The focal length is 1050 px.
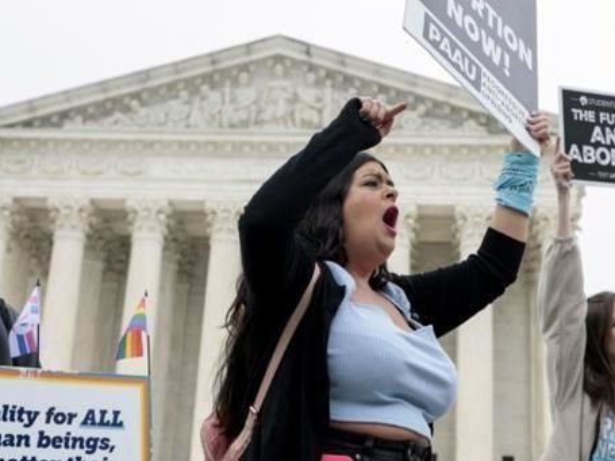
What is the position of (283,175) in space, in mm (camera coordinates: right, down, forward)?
(-67, -153, 2900)

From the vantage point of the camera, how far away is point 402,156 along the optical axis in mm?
32639

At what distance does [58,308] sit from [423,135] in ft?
40.2

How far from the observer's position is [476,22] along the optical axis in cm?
497

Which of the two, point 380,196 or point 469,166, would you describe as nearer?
point 380,196

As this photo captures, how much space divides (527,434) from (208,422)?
31998 mm

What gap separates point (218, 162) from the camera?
1296 inches

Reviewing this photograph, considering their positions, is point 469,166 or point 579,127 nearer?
point 579,127

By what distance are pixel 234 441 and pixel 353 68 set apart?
31.1 meters

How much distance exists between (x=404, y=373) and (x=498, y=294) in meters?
0.97

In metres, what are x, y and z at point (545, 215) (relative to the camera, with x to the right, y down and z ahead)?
(7.25, -0.45, 31.70)

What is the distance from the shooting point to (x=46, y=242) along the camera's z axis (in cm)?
3582

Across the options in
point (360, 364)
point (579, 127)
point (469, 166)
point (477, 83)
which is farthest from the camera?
point (469, 166)

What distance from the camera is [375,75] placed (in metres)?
33.5

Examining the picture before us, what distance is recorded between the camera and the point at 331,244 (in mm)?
3345

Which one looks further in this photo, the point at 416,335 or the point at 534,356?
the point at 534,356

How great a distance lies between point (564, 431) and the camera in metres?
4.97

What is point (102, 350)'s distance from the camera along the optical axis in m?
35.5

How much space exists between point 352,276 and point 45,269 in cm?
3415

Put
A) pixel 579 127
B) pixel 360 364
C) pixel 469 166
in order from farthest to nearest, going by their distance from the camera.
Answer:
1. pixel 469 166
2. pixel 579 127
3. pixel 360 364

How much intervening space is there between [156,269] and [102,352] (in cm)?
539

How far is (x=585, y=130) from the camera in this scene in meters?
5.93

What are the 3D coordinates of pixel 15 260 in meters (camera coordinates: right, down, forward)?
(-9.28, 0.95, 33.64)
